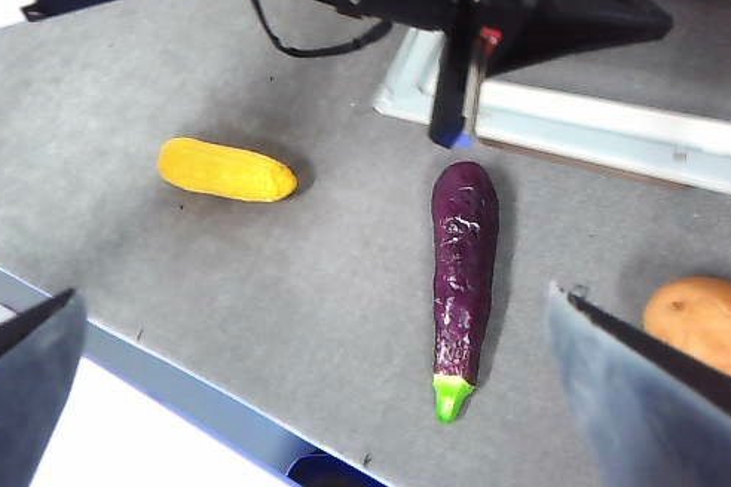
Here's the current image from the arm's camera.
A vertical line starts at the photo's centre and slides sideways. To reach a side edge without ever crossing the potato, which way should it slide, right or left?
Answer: Left
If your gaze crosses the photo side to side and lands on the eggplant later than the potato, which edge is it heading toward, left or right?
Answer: Left
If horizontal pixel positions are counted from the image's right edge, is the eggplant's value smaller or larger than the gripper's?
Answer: Smaller
